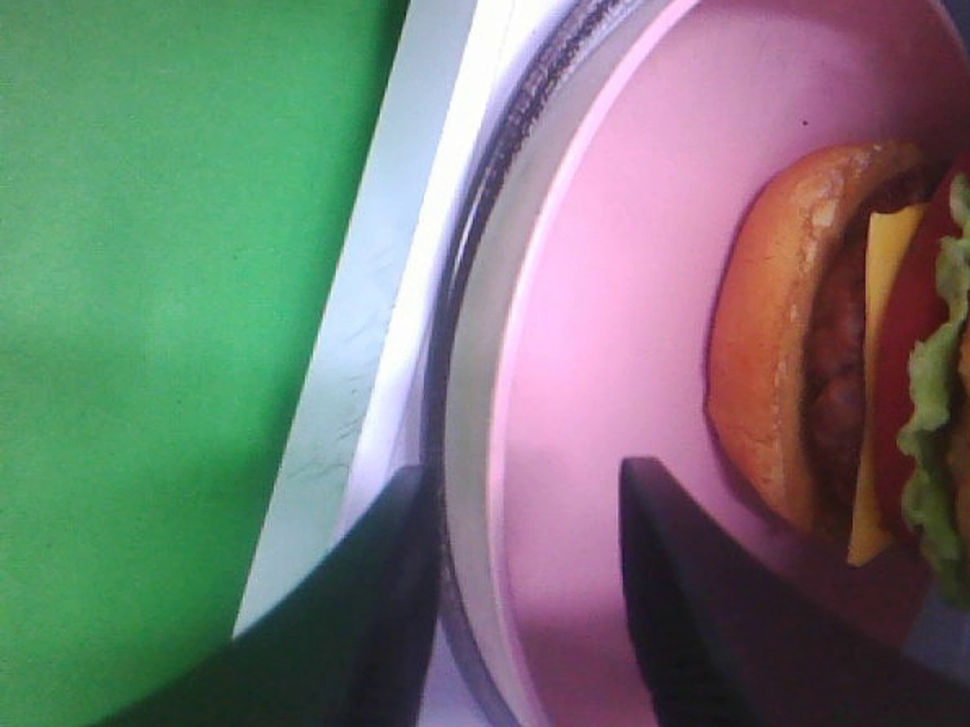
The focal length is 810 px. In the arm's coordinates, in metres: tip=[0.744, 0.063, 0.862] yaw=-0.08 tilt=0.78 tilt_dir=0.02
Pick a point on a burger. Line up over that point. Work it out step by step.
Burger: pixel (874, 372)
Going straight down, the gripper lands at: (457, 482)
Offset right in the picture ≈ 0.091 m
Offset up in the picture ≈ 0.002 m
Picture right, in the arm's axes = (cos(yaw), sin(yaw)) = (cos(-0.08), sin(-0.08)) = (0.997, -0.080)
Picture up, in the arm's axes = (-sin(yaw), cos(yaw)) = (0.080, 0.997)
Move = offset right × picture right + offset up × picture up = 0.091 × (0.997, -0.080) + 0.002 × (0.080, 0.997) = (0.091, -0.005) m
Target = tip + move = (0.744, 0.063) + (0.091, -0.005) = (0.835, 0.058) m
Distance to move = √(0.091² + (-0.005)²) = 0.091 m
Already lined up (within 0.02 m)? 0.091 ≥ 0.02, so no
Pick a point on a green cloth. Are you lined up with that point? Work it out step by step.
Green cloth: pixel (189, 90)
Going straight down, the gripper lands at: (457, 482)
Offset right in the picture ≈ 0.000 m
Offset up in the picture ≈ 0.057 m
Picture right, in the arm's axes = (cos(yaw), sin(yaw)) = (cos(-0.08), sin(-0.08)) = (0.997, -0.080)
Picture up, in the arm's axes = (-sin(yaw), cos(yaw)) = (0.080, 0.997)
Move = offset right × picture right + offset up × picture up = 0.000 × (0.997, -0.080) + 0.057 × (0.080, 0.997) = (0.005, 0.057) m
Target = tip + move = (0.744, 0.063) + (0.005, 0.057) = (0.749, 0.120) m
Distance to move = √(0.005² + 0.057²) = 0.057 m
Lined up (within 0.02 m)? 0.057 ≥ 0.02, so no
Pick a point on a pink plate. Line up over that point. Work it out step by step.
Pink plate: pixel (758, 59)
Going straight down, the gripper lands at: (457, 482)
Offset right in the picture ≈ 0.106 m
Offset up in the picture ≈ 0.066 m
Picture right, in the arm's axes = (cos(yaw), sin(yaw)) = (cos(-0.08), sin(-0.08)) = (0.997, -0.080)
Picture up, in the arm's axes = (-sin(yaw), cos(yaw)) = (0.080, 0.997)
Move = offset right × picture right + offset up × picture up = 0.106 × (0.997, -0.080) + 0.066 × (0.080, 0.997) = (0.111, 0.057) m
Target = tip + move = (0.744, 0.063) + (0.111, 0.057) = (0.855, 0.120) m
Distance to move = √(0.111² + 0.057²) = 0.125 m
Already lined up (within 0.02 m)? 0.125 ≥ 0.02, so no
